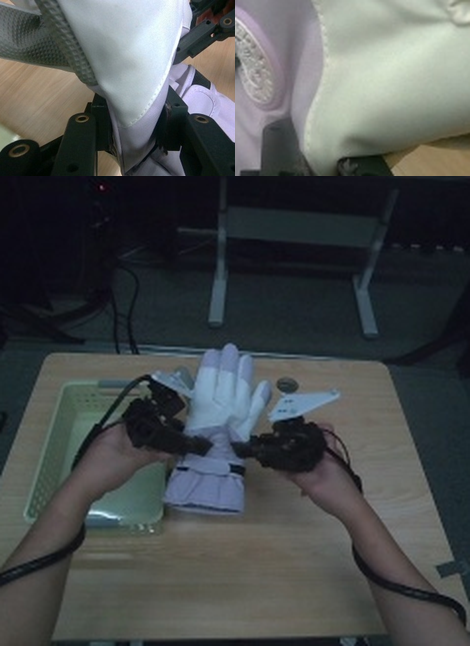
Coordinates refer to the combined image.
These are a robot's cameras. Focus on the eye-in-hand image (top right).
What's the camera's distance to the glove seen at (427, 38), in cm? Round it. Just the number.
8
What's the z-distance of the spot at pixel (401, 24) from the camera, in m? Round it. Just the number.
0.08
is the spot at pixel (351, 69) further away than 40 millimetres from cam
yes
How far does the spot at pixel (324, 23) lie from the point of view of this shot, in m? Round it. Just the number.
0.09
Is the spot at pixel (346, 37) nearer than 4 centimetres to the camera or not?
no
